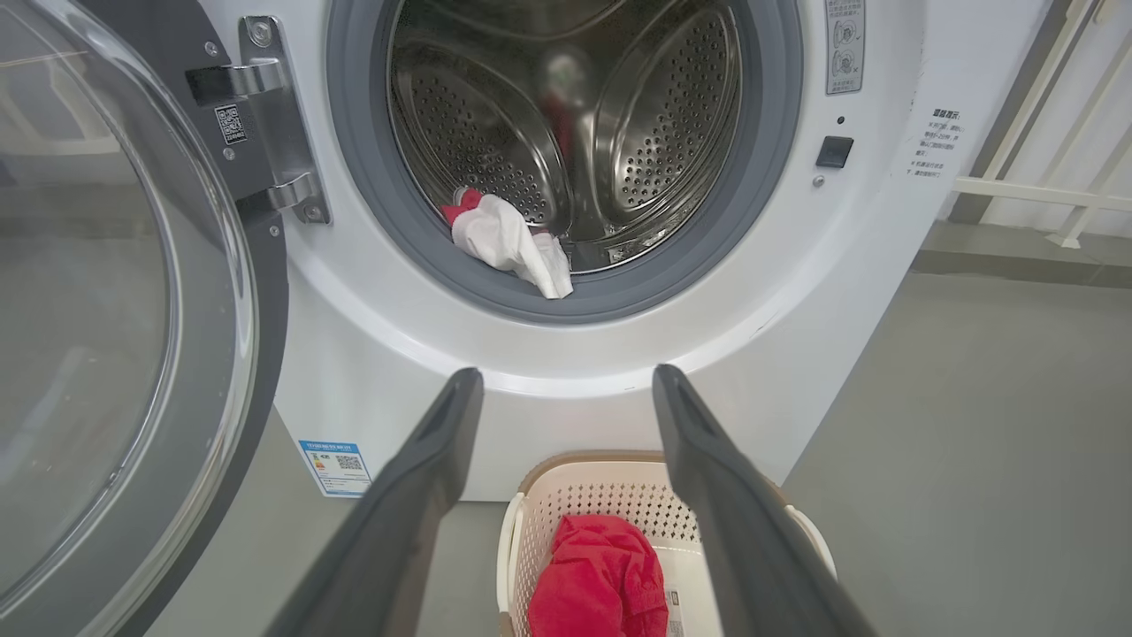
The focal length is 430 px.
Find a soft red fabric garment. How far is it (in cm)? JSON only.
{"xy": [599, 591], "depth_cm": 43.3}
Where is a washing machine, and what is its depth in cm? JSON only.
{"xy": [729, 138], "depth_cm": 34.1}
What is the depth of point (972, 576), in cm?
53.6
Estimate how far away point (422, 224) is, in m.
0.376
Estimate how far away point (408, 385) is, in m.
0.437
